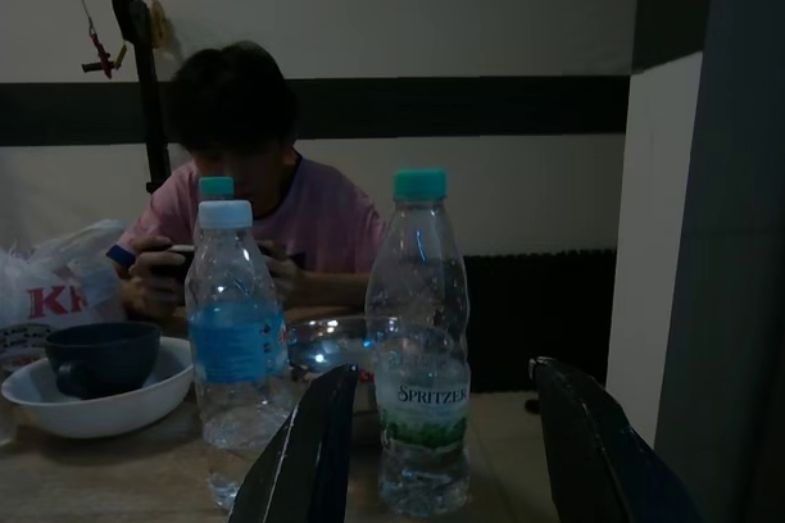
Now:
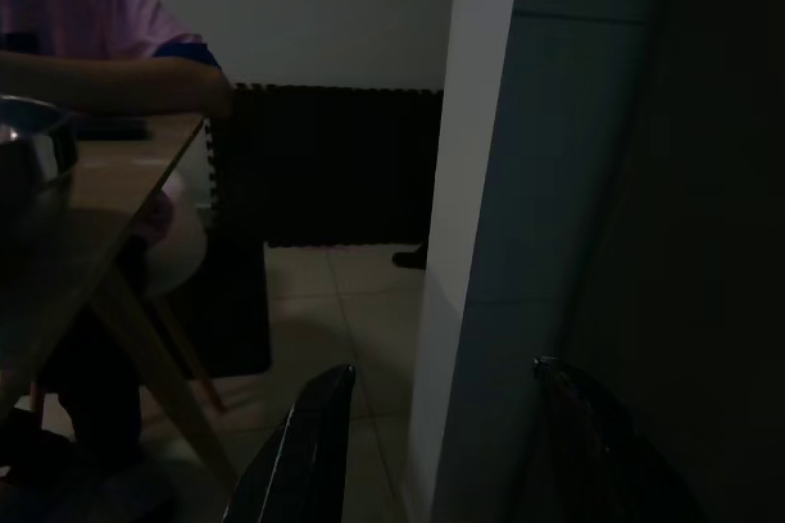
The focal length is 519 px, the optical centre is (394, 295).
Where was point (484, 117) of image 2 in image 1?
[661, 306]
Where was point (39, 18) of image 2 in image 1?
[309, 242]
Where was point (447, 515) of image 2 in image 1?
out of view
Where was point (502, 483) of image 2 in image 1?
out of view
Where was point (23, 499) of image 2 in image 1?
out of view
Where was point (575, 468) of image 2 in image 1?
on the gripper
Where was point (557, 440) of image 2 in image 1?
on the gripper
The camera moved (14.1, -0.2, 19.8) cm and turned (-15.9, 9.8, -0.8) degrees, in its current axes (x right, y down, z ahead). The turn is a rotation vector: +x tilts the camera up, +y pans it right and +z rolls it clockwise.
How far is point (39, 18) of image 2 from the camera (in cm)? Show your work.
Match in image 1: (309, 242)
Lens distortion: small
Without the rotation = (309, 242) rotated by (15.9, -9.8, 0.8) degrees = (206, 79)
Parallax in x = 206 − 39 = 167 px
Pixels from centre = 206 − 394 = -188 px
Depth = (focal length × move right − pixels from centre × move ahead) / parallax = (519 × 14.1 − (-188) × 19.8) / 167 = (7317.9 − (-3722.4)) / 167 = 11040.3 / 167 = 66.1 cm
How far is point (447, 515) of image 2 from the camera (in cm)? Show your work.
Match in image 1: out of view, so can't triangulate
Depth by eye ≈ 77.2 cm
